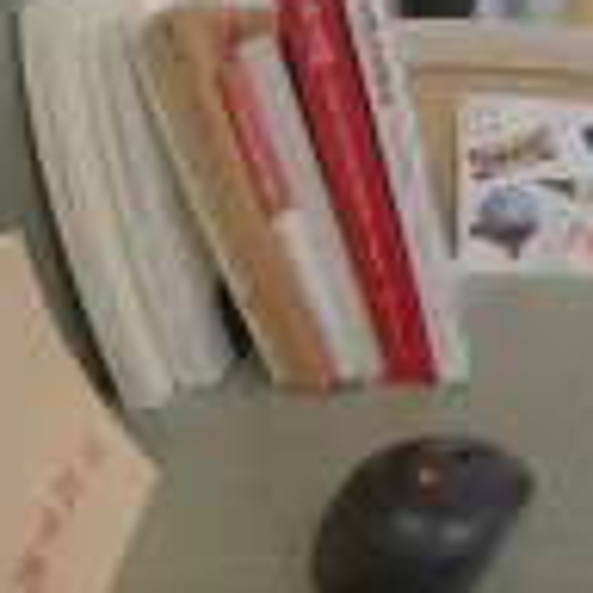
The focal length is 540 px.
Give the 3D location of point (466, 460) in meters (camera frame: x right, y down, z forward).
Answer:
(0.071, 0.068, 0.212)

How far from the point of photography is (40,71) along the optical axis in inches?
9.73

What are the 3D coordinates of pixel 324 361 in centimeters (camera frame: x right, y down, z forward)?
(1.6, 3.8, 31.7)

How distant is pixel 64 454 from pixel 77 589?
62 mm

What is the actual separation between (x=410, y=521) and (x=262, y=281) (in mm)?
158

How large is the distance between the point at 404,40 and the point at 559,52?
12.1 cm

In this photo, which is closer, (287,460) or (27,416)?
(27,416)

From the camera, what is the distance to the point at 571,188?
401mm

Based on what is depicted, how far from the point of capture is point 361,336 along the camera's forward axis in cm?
31.2

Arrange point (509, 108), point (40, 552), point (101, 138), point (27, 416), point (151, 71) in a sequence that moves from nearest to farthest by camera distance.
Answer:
point (40, 552), point (27, 416), point (151, 71), point (101, 138), point (509, 108)

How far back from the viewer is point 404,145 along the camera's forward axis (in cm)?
25.7

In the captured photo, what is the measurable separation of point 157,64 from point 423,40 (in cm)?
22.7

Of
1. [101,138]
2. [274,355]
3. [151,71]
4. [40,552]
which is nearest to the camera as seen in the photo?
[40,552]

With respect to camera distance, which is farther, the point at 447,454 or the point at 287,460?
the point at 287,460

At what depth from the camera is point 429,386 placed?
1.032 feet

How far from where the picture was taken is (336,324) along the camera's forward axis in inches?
12.15

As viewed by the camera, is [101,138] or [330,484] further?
[101,138]

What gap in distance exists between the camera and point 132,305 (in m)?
0.317

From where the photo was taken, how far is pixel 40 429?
0.220m

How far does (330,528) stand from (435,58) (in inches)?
13.86

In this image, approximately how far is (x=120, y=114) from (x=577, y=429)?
12.07 inches

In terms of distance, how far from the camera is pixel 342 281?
0.298m

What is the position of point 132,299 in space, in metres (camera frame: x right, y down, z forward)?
(-0.099, -0.002, 0.317)
